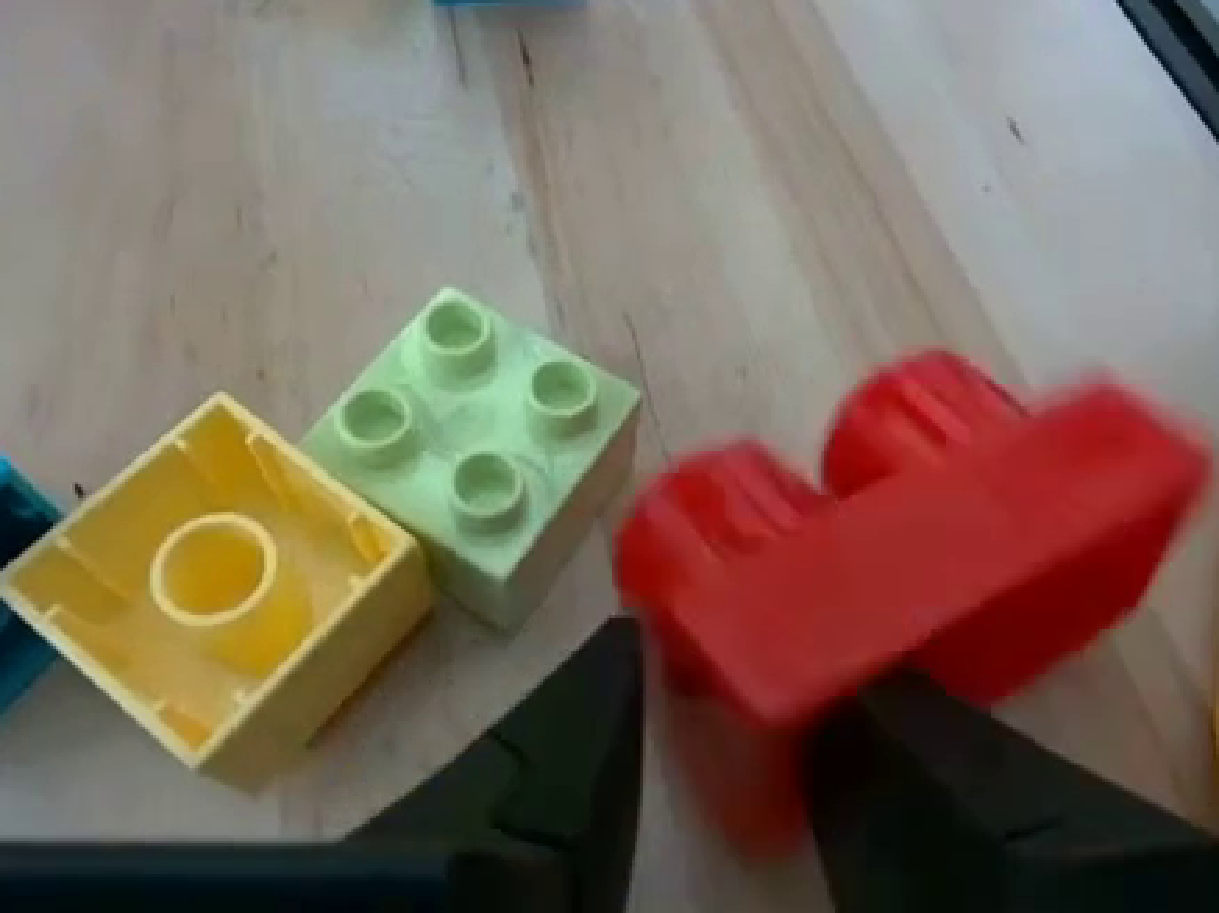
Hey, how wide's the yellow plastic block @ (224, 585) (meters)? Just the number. 0.035
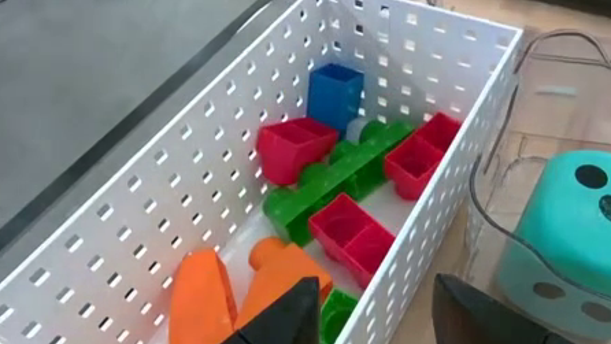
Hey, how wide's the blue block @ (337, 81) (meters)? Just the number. 0.041
